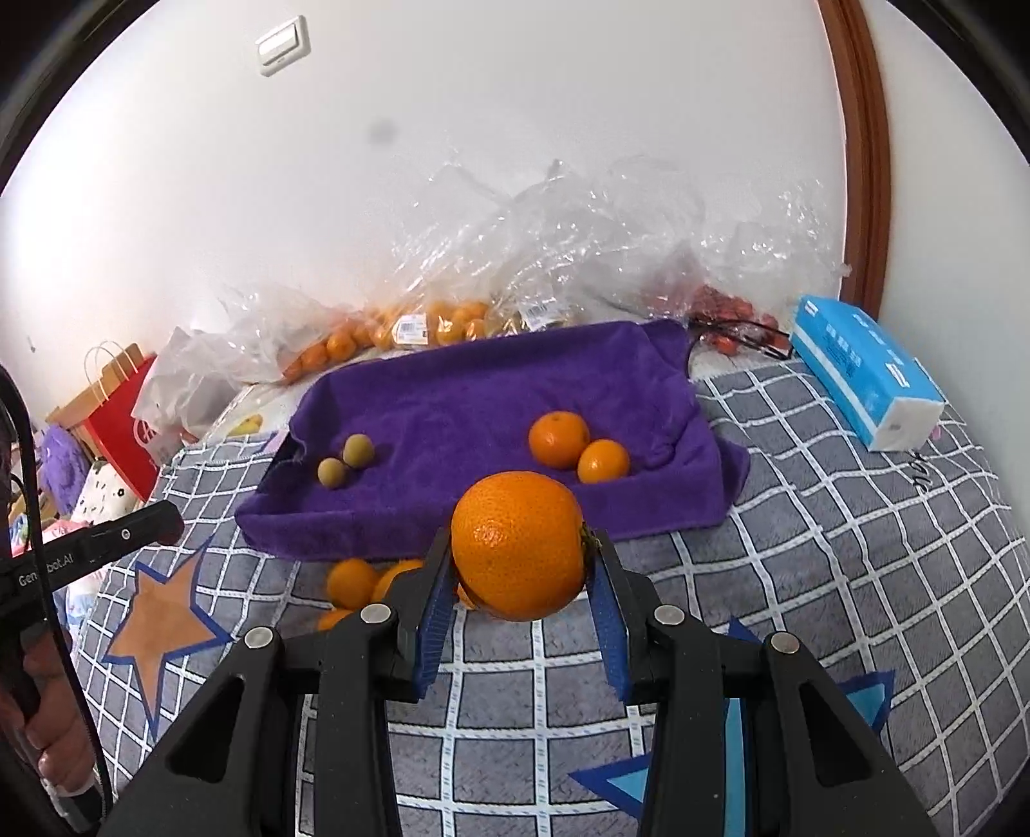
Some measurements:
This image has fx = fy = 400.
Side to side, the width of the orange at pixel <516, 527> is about 3.4 cm.
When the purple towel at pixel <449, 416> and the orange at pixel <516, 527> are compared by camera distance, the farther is the purple towel.
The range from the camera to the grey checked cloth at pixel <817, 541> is 17.6 cm.
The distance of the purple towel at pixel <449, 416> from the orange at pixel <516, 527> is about 25.7 cm.
